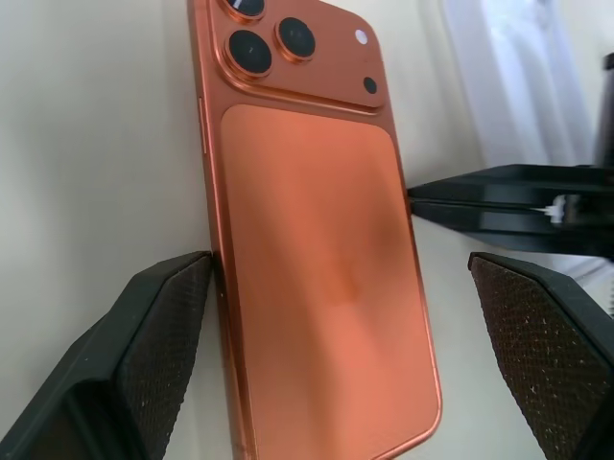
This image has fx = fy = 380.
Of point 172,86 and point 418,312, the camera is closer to point 172,86.
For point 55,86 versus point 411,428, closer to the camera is point 55,86.
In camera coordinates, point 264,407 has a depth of 3.5 in.
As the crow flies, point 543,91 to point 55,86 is 10.5 in.
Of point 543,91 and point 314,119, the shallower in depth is point 314,119.
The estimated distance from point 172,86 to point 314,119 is 1.6 in.
